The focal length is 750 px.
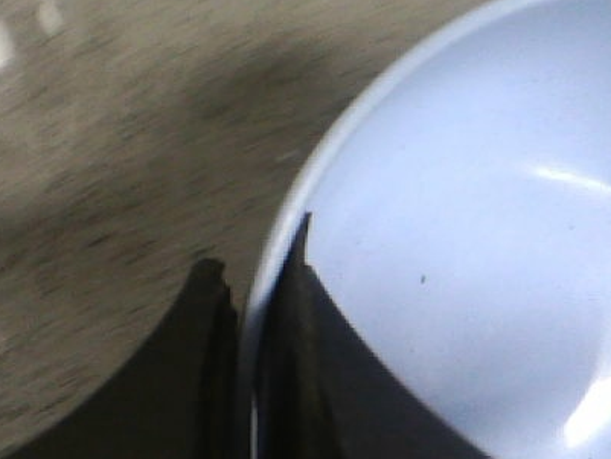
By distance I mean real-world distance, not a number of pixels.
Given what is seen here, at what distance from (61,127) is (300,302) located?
0.166m

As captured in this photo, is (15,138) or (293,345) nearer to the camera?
(293,345)

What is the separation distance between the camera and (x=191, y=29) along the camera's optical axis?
0.259 metres

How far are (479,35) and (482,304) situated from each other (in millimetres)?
60

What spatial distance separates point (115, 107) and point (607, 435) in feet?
0.564

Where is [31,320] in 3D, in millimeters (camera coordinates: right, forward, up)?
(-85, 232, -28)

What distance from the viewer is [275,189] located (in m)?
0.261

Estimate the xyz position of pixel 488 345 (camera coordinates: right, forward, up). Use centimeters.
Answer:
(3.8, 16.5, -2.4)

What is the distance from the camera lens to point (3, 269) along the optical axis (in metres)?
0.231

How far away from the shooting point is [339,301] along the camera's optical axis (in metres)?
0.152

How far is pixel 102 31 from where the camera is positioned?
250 mm

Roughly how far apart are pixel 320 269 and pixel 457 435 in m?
0.073

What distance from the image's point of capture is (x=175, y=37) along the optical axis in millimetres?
257

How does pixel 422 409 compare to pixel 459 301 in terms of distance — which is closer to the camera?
pixel 422 409

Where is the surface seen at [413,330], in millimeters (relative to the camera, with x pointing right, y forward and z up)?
(22, 160, -21)

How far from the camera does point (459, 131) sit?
0.150m

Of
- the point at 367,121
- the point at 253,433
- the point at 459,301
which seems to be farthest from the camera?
the point at 459,301

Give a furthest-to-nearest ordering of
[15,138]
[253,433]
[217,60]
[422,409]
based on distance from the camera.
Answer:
[217,60] → [15,138] → [253,433] → [422,409]

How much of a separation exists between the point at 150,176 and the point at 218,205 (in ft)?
0.083

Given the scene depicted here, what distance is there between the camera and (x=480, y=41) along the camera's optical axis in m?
0.132

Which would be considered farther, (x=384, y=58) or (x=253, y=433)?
(x=384, y=58)

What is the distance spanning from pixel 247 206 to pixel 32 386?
0.088 meters

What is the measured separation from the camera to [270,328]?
0.112 metres
